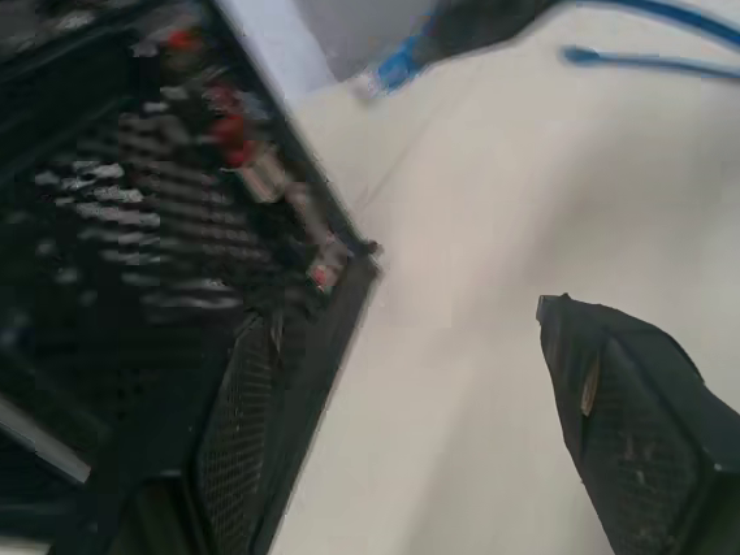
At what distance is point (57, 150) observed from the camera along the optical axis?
16.2cm

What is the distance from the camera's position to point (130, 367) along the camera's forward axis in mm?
170

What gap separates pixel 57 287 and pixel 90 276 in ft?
0.038

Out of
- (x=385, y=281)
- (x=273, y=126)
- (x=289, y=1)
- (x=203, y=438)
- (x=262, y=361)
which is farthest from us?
(x=289, y=1)

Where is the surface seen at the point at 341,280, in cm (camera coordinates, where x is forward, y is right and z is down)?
(29.3, -1.6, 0.1)

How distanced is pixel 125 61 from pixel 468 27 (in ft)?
0.426

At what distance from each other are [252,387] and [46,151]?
12.4cm

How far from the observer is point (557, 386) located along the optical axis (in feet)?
0.313

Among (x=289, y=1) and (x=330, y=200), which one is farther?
(x=289, y=1)

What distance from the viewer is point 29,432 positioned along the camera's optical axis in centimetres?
14.1

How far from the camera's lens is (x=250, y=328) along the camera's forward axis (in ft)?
0.282

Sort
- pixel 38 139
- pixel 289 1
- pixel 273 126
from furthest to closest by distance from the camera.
pixel 289 1, pixel 273 126, pixel 38 139

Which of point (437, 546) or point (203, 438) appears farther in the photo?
point (437, 546)

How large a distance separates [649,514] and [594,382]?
1.9 centimetres

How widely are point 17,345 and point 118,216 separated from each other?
2.17 inches

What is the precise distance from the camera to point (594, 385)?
0.079 m

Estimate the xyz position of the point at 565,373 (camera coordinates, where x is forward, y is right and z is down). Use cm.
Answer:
(9.2, 3.5, 1.7)

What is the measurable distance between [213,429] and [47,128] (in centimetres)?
14.2

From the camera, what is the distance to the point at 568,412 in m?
0.089

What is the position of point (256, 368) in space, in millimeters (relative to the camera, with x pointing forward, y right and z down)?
(90, -20, 16)

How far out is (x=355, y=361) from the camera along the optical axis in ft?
0.903

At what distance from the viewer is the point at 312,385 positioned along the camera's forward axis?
251 mm

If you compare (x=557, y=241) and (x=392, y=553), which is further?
(x=557, y=241)
